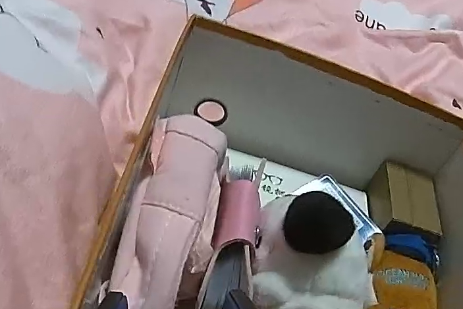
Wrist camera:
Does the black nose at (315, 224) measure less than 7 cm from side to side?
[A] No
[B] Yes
[B] Yes
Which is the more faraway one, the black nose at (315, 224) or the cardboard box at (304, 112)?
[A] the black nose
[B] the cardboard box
[B] the cardboard box
